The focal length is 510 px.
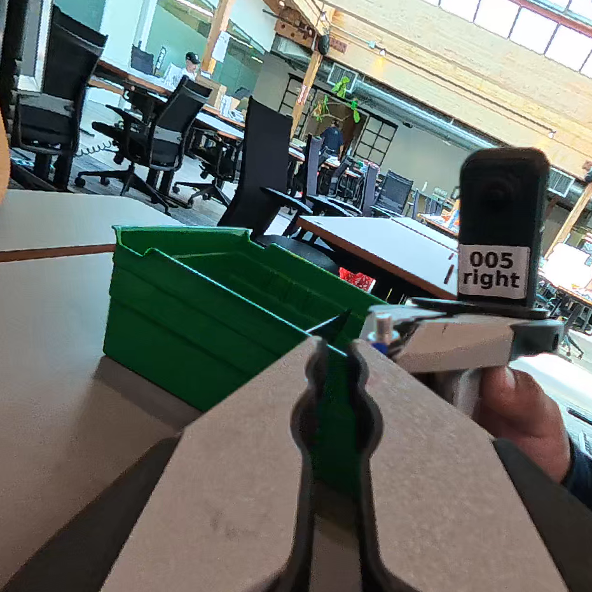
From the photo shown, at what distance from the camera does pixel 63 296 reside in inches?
19.50

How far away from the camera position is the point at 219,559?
0.068 m

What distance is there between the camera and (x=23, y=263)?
530 mm

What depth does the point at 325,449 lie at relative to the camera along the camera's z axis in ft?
1.162

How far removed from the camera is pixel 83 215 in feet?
2.477

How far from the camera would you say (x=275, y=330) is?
349 mm

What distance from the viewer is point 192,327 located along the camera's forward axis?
14.87 inches

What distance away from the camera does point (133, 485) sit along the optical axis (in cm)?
8.3

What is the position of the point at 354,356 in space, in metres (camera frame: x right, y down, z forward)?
(0.015, 0.016, 0.122)

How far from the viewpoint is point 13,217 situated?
2.090 ft
